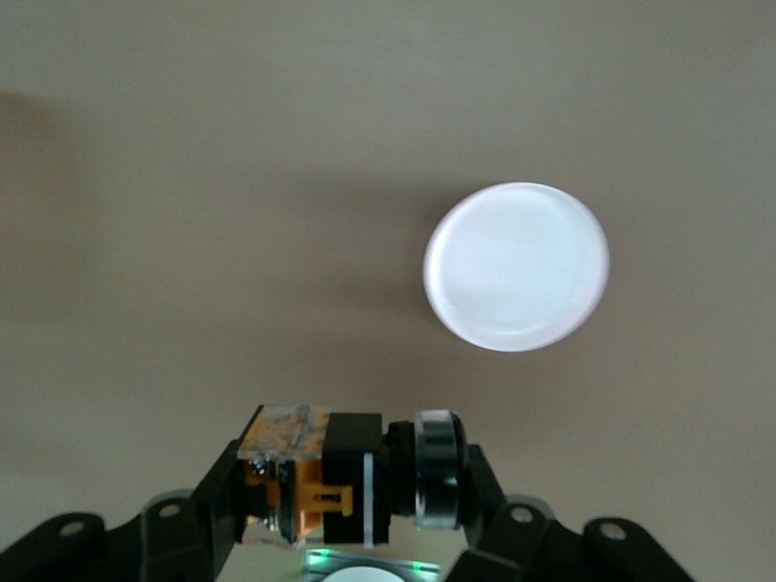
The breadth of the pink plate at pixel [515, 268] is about 19 centimeters.
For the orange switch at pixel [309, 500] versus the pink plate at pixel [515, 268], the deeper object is the pink plate.
